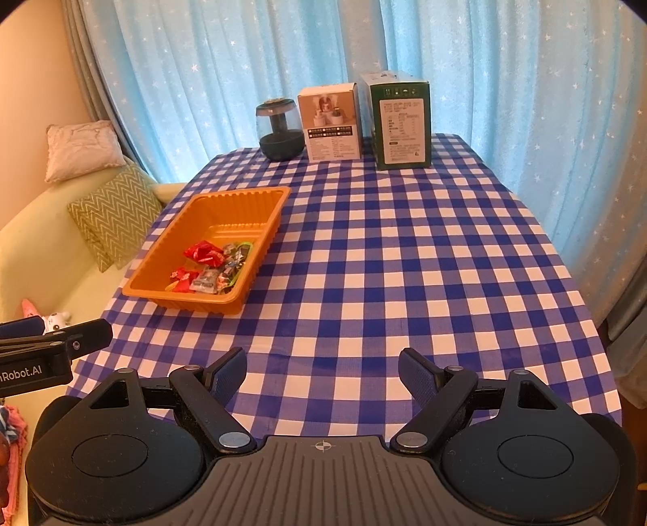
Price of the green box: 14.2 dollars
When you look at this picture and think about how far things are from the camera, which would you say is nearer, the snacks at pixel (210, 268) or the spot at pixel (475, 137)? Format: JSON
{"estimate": "snacks at pixel (210, 268)"}
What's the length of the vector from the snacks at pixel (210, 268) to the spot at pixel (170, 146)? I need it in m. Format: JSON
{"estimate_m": 1.193}
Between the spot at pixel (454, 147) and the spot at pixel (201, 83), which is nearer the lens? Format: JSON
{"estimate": "spot at pixel (454, 147)"}
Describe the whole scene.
A table with a checked cloth stands in front of light blue curtains, holding an orange tray of small wrapped items, two boxes and a clear container with a dark base. A cream sofa with cushions is on the left. Black gripper hardware fills the bottom of the view.
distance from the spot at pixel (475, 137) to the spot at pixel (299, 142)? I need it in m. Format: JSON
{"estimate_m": 0.572}
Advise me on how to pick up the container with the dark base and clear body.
Grip it gently around the body and keep it upright, as the clear part may be breakable.
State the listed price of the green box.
14.2 dollars
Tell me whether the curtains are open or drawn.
Drawn shut
